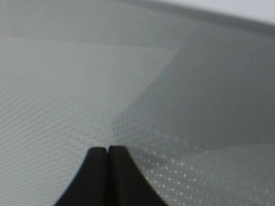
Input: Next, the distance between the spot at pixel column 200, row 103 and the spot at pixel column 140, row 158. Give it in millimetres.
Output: 36
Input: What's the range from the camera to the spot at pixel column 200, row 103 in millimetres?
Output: 104
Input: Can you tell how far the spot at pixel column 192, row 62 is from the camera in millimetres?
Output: 98
